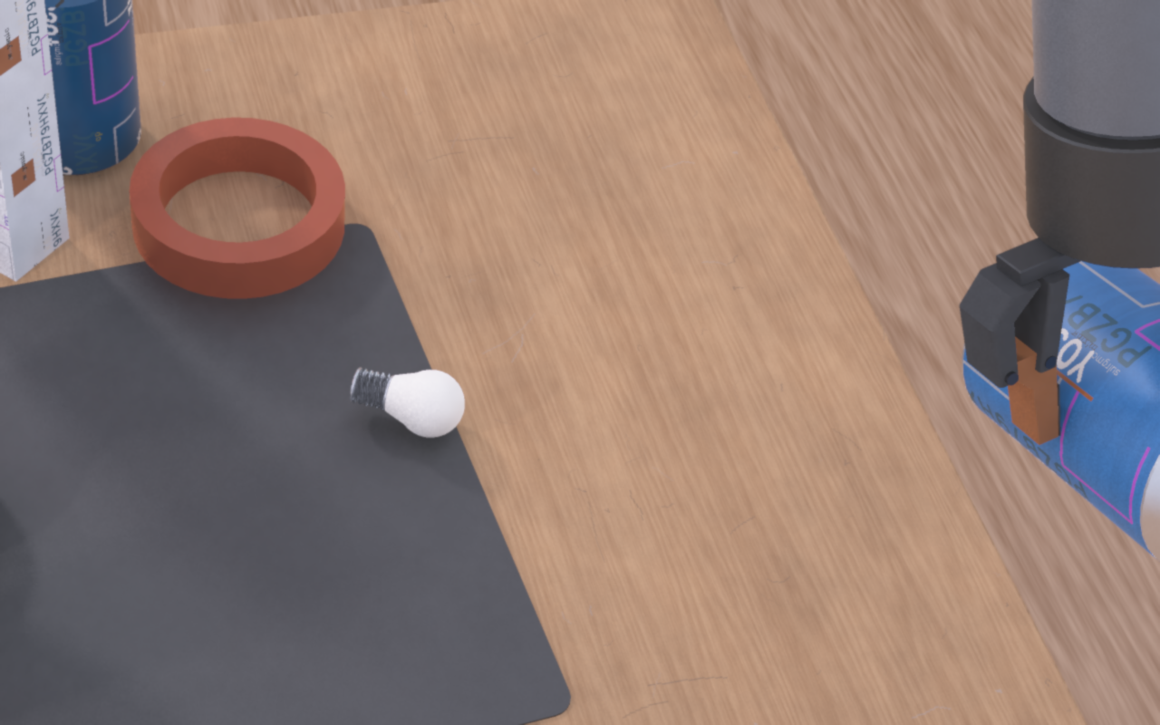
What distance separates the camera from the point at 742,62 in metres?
1.223

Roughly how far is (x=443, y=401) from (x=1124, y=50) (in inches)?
16.59

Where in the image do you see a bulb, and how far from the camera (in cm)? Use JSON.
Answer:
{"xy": [412, 399], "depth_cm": 99.6}

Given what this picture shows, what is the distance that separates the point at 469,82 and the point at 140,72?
0.174m

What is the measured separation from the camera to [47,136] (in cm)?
102.6

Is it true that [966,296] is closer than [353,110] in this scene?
Yes

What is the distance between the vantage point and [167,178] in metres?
1.092

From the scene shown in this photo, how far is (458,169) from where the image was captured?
3.747 ft

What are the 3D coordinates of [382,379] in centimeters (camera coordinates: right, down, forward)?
(-9.0, 0.8, 101.0)

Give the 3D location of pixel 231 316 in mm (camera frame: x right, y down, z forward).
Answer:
(-166, -22, 1055)

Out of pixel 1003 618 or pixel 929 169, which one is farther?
pixel 929 169

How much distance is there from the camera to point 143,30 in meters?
2.436

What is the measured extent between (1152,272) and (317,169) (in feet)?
4.676

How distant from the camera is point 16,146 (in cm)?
100.8

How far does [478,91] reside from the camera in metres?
1.185

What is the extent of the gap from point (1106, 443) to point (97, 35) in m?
0.545

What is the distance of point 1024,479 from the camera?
6.912 ft

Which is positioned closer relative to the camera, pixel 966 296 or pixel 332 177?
pixel 966 296
